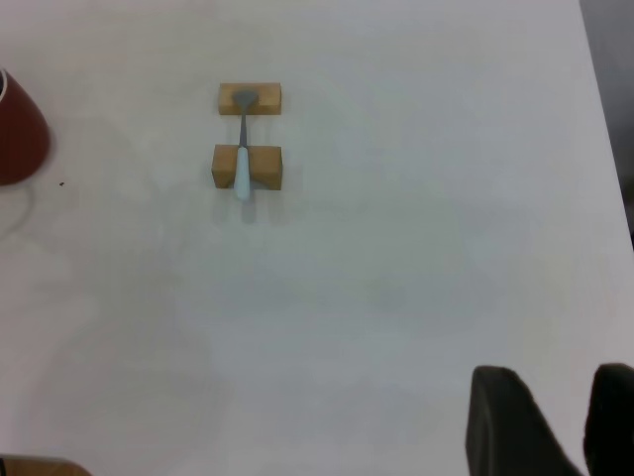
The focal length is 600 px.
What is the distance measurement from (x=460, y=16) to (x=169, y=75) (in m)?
0.317

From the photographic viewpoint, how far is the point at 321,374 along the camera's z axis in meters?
0.468

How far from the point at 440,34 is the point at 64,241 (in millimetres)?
431

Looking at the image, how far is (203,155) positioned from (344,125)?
13.9 cm

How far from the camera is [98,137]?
1.907 ft

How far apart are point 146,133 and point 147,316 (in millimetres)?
191

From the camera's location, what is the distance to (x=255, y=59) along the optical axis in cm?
62.9

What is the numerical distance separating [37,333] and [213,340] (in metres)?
0.141

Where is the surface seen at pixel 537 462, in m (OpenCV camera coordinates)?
(0.033, 0.032, 0.088)

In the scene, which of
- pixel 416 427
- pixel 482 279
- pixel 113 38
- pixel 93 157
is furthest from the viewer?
pixel 113 38

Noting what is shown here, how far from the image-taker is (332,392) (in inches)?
18.19

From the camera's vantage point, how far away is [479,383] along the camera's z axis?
0.378 ft

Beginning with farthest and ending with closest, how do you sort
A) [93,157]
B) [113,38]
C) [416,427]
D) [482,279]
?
[113,38] → [93,157] → [482,279] → [416,427]

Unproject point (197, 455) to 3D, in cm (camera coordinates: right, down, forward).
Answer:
(-8.3, 15.4, 44.0)

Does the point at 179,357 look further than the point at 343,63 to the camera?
No

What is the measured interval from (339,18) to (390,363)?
387 millimetres

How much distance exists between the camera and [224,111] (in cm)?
59.2

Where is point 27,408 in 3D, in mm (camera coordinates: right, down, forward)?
(-214, 124, 458)

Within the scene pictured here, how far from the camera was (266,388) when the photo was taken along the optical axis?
463mm

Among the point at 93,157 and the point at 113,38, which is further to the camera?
the point at 113,38

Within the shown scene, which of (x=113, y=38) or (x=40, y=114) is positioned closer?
(x=40, y=114)

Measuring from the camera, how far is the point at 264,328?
48.7 centimetres

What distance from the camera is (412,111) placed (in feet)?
1.952
